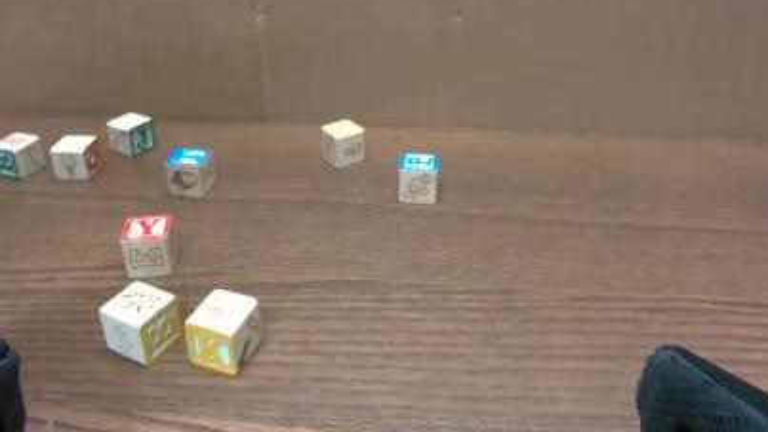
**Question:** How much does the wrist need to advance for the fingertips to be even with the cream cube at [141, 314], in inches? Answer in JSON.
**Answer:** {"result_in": 7.7}

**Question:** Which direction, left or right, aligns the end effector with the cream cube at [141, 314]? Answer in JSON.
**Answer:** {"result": "left"}

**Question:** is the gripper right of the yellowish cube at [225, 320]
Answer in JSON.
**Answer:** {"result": true}

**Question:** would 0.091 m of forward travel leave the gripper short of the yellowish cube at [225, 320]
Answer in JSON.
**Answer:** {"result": true}

